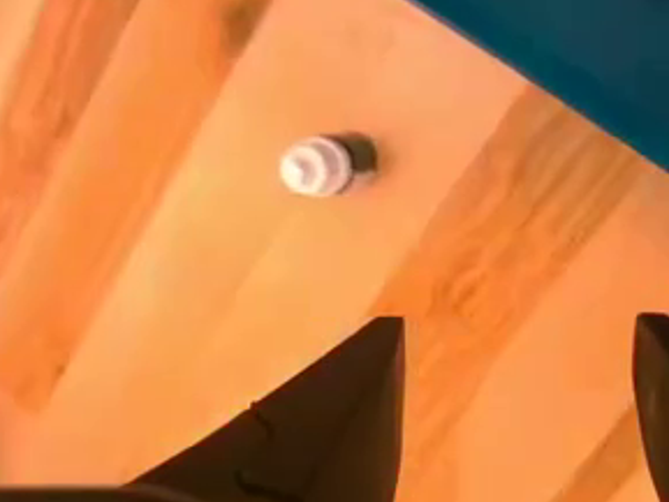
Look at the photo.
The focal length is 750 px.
- what depth is point (278, 445) at
A rough figure will do. Use a full sentence.
- From the viewpoint of this photo, point (278, 445) is 70 mm away.
- What is the depth value of point (586, 438)? A rough figure will do. Use a full sentence.
- The photo places point (586, 438) at a depth of 254 mm.
- Which is farther out, point (17, 477) or point (75, 75)? Use a full sentence.
- From the camera's viewpoint, the farther of point (17, 477) and point (75, 75) is point (17, 477).
- Which one is closer to the lens, point (177, 424) or point (630, 454), in this image? Use a full sentence.
- Out of point (177, 424) and point (630, 454), closest to the camera is point (630, 454).
- how far away is point (177, 424) from point (586, 438)
A rough figure will do. Use a full sentence.
- From point (586, 438) to point (177, 424) it is 166 mm.
